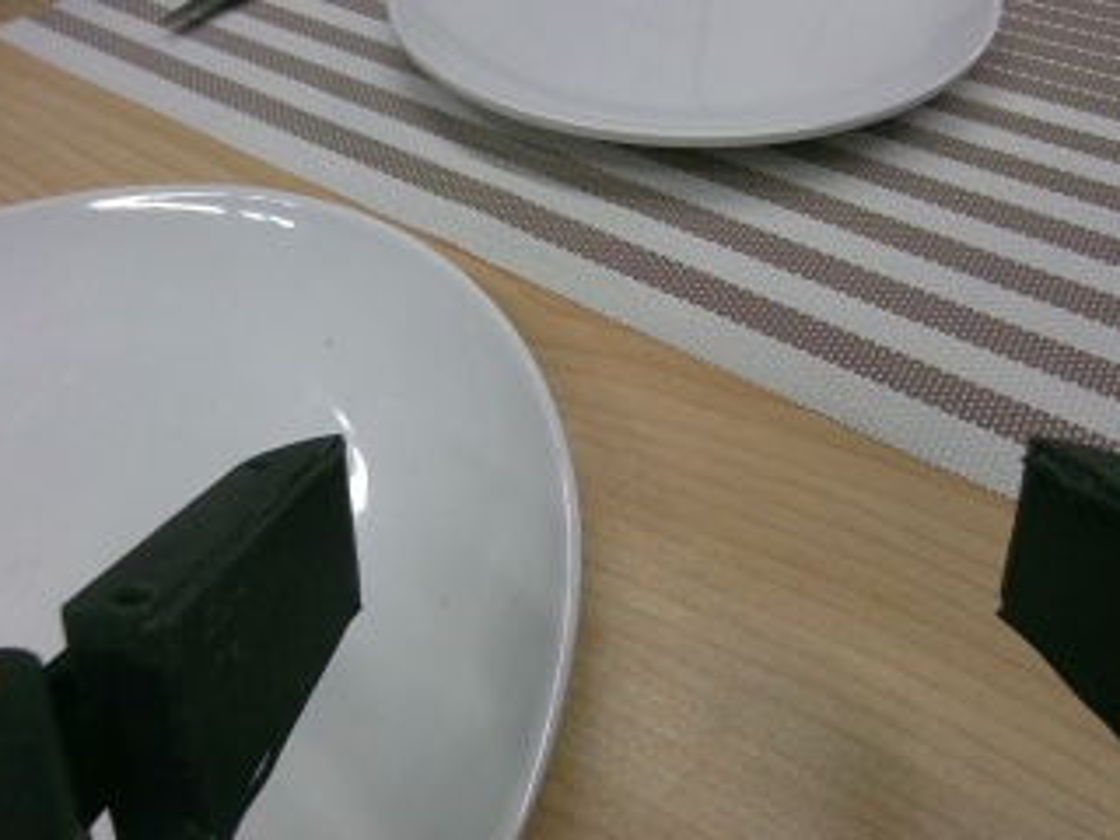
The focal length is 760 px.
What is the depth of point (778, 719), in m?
0.128
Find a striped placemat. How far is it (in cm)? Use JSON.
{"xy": [1051, 257], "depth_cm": 19.3}
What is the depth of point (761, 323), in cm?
18.2
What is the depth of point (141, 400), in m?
0.163
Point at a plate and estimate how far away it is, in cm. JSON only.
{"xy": [628, 71], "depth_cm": 24.3}
